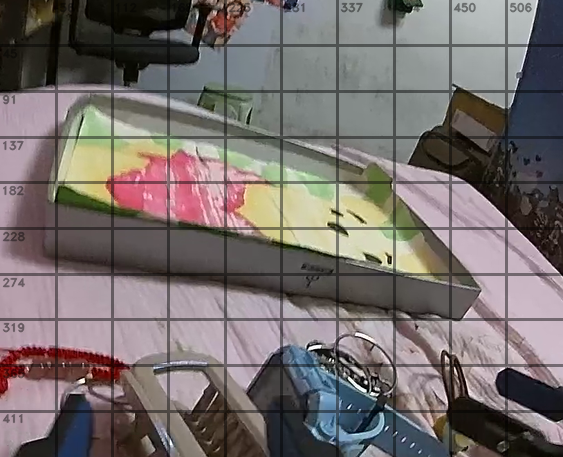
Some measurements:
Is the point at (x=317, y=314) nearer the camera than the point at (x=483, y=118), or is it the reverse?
point at (x=317, y=314)
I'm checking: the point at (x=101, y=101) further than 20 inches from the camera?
no
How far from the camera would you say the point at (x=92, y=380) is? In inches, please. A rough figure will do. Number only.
6
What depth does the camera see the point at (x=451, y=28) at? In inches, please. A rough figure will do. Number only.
97
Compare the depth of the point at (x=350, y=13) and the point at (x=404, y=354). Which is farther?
point at (x=350, y=13)
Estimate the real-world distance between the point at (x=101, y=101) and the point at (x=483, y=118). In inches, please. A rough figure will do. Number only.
66
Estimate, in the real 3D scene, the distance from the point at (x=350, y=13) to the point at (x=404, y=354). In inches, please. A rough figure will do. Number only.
93
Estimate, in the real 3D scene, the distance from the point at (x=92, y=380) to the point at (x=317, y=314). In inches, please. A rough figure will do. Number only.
6
